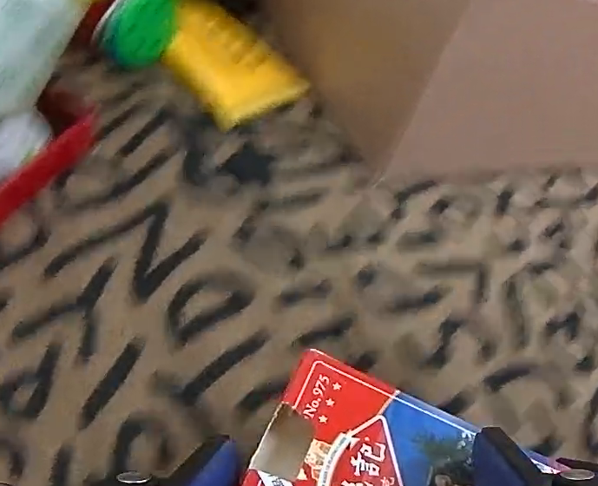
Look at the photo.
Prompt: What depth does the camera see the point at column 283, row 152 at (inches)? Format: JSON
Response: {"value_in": 11.7}

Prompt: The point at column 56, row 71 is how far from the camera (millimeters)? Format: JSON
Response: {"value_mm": 295}

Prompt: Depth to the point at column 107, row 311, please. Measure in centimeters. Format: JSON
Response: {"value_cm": 21.6}

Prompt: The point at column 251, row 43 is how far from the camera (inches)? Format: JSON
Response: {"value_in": 13.2}

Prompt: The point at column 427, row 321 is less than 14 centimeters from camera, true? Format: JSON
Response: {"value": false}

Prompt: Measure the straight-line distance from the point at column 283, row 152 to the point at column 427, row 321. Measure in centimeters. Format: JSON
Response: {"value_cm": 10.5}

